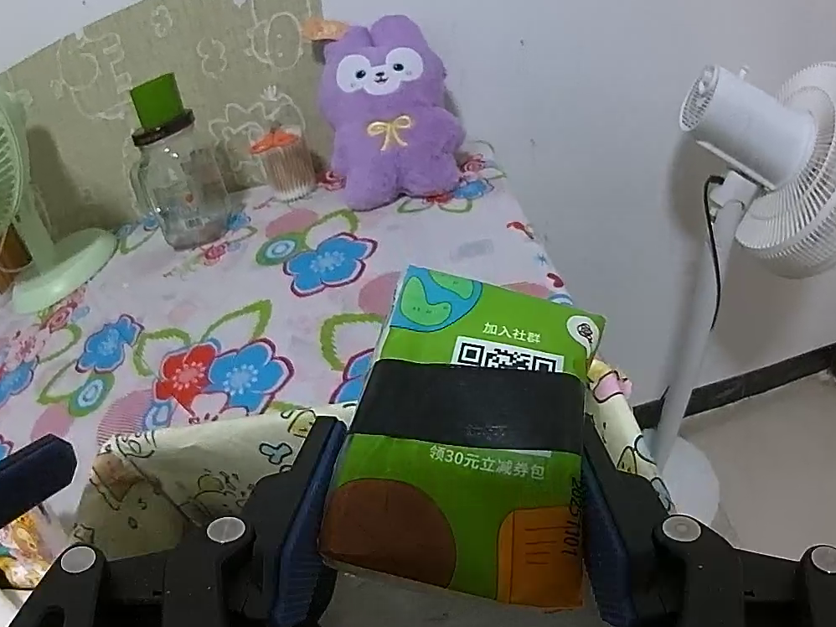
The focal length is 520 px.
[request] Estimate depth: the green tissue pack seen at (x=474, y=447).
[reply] 9.6 centimeters.
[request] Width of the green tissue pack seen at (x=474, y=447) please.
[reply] 4.5 centimeters.
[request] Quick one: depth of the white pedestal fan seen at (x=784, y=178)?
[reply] 50.5 centimeters.
